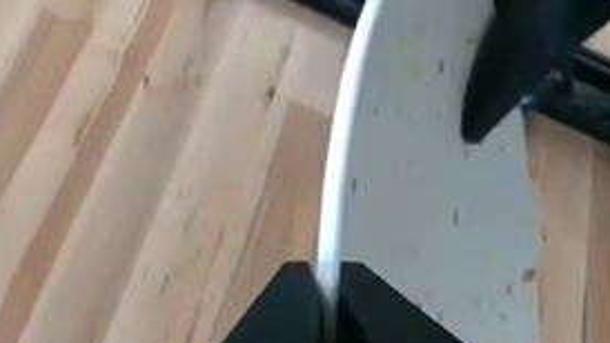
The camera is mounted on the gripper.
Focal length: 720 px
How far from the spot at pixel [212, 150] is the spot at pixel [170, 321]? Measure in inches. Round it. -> 5 in
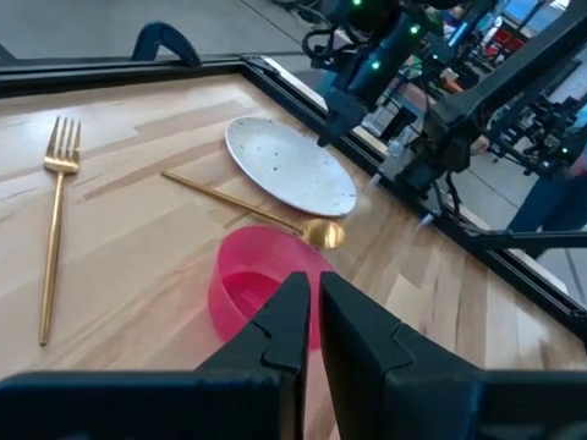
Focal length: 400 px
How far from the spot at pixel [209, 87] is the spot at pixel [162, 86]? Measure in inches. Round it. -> 4 in
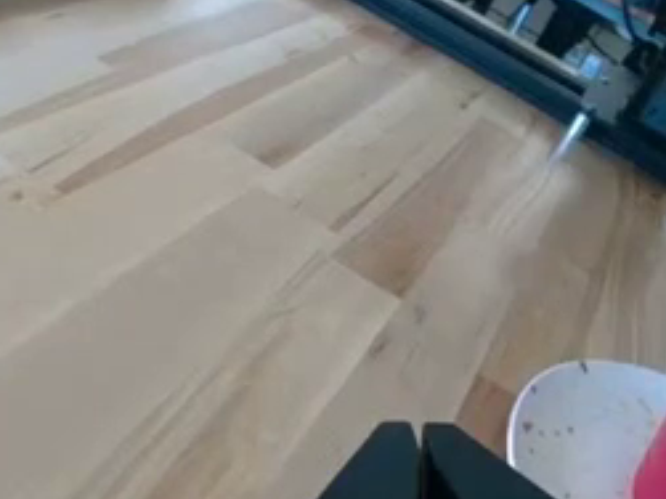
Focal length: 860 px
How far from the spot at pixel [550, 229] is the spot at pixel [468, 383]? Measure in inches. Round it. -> 8 in
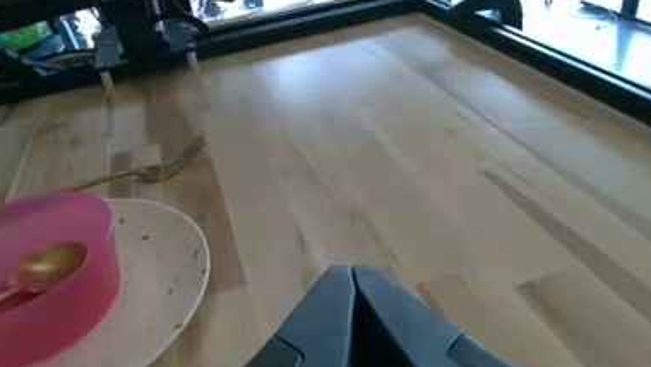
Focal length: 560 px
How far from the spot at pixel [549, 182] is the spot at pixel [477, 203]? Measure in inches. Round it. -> 2 in
